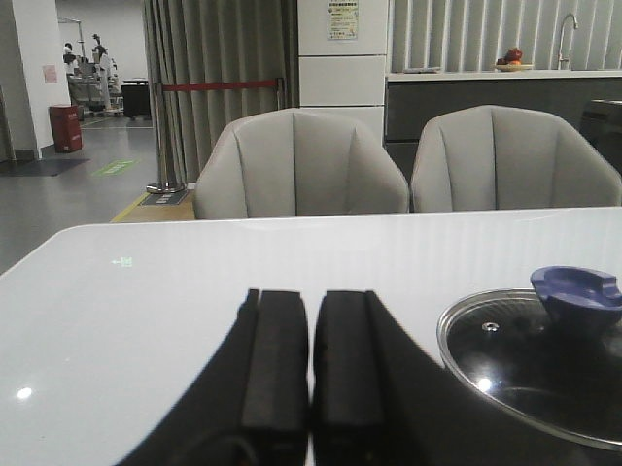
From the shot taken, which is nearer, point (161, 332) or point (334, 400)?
point (334, 400)

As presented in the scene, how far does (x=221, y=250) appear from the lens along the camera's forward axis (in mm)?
729

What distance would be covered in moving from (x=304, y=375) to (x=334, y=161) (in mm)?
1062

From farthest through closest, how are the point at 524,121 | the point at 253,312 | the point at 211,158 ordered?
the point at 524,121
the point at 211,158
the point at 253,312

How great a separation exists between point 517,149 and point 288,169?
0.562 meters

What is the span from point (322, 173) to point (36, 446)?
0.859 meters

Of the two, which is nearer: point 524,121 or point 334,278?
point 334,278

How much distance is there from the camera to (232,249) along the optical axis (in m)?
0.734

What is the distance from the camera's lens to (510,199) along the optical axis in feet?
3.865

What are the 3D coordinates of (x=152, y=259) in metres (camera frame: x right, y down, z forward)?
(-0.231, 0.070, 0.691)

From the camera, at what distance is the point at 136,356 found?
0.468 metres

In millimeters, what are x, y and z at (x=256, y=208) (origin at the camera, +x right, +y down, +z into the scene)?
(-131, -7, 1120)

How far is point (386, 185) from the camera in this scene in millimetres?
1077

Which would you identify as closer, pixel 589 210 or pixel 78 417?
pixel 78 417

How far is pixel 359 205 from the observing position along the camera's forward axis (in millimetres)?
1117

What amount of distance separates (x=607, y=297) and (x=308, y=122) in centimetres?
92.5

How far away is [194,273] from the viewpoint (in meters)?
0.651

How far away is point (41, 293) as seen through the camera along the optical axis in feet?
1.934

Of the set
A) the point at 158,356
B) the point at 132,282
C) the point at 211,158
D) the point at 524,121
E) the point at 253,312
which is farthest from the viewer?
the point at 524,121

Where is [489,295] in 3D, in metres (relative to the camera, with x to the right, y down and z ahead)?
(0.147, 0.070, 0.396)

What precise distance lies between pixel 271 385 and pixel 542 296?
0.270m

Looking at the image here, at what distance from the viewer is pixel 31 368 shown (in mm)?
452

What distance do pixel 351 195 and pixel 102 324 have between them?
2.297 feet
